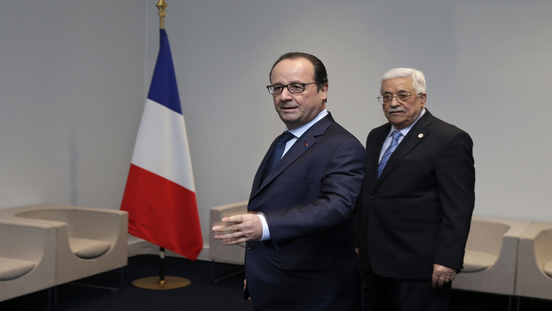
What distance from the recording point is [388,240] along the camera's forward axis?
262 cm

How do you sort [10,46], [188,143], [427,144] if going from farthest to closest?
1. [188,143]
2. [10,46]
3. [427,144]

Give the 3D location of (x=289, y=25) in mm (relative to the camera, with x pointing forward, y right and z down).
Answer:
(5605, 147, -1375)

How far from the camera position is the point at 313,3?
216 inches

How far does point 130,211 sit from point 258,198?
3.20 meters

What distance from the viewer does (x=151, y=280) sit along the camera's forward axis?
4931 mm

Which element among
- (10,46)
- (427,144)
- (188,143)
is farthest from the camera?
(188,143)

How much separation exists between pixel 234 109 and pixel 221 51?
0.66 m

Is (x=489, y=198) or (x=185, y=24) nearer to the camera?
(x=489, y=198)

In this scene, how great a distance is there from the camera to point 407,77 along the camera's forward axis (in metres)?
2.77

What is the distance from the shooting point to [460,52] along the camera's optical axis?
16.1 feet

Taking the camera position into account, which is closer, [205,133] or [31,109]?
[31,109]

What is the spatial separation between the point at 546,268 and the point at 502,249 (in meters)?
0.33

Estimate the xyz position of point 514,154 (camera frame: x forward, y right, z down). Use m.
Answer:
(4.75, 2.13, -0.01)

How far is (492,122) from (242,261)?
2599 mm

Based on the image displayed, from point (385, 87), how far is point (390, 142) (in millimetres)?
292

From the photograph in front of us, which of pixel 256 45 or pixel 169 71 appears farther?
pixel 256 45

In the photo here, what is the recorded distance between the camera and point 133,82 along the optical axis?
19.8ft

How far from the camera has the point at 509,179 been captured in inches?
188

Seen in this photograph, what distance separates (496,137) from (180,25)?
11.8ft

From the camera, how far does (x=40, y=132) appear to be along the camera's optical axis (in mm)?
4767

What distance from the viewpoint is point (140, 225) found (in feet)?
15.5

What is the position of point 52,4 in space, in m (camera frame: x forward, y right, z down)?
(4.84, -2.06, -1.39)
